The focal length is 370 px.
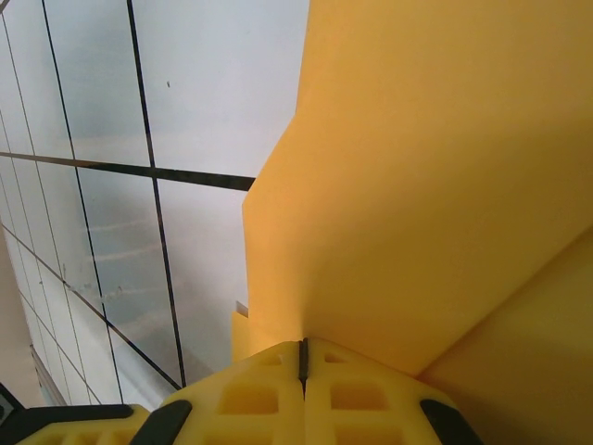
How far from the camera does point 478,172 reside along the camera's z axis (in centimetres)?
5.5

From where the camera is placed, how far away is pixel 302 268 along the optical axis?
0.291 ft

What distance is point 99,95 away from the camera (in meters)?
0.160

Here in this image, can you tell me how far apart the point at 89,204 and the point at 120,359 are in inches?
3.91

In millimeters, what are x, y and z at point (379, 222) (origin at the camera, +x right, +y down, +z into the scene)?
(16, -1, 70)

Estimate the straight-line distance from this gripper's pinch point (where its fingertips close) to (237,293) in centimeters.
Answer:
3.3

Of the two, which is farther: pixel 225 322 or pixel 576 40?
pixel 225 322

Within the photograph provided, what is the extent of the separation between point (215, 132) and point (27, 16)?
19.3 centimetres

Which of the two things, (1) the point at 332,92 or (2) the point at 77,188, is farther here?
(2) the point at 77,188

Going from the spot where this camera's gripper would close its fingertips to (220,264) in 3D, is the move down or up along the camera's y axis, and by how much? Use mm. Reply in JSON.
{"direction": "up", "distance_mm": 22}

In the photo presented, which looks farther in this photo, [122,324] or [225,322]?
[122,324]

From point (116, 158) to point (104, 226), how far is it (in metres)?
0.049

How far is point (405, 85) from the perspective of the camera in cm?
6.1

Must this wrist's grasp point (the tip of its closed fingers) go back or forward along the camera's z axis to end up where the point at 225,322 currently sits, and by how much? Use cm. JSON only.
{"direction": "forward", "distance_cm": 3.2}

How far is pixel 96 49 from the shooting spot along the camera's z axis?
15.1 cm

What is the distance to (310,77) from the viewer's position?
0.076 metres

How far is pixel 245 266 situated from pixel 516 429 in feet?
0.245

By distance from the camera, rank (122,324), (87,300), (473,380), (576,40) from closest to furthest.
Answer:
(576,40) < (473,380) < (122,324) < (87,300)

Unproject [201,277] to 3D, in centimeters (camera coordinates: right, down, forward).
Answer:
(-3.4, 1.8, 13.0)

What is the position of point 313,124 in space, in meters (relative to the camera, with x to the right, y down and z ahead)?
(0.004, -0.021, 0.076)

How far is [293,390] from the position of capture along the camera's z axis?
0.066 meters

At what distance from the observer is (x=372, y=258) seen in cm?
7.3

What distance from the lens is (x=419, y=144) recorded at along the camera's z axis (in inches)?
2.39

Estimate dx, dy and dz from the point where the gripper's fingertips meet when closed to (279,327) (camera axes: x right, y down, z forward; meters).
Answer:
(-0.007, -0.006, 0.008)

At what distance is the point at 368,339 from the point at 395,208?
3.0 centimetres

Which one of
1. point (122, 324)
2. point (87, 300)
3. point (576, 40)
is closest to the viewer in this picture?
point (576, 40)

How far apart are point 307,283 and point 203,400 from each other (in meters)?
0.036
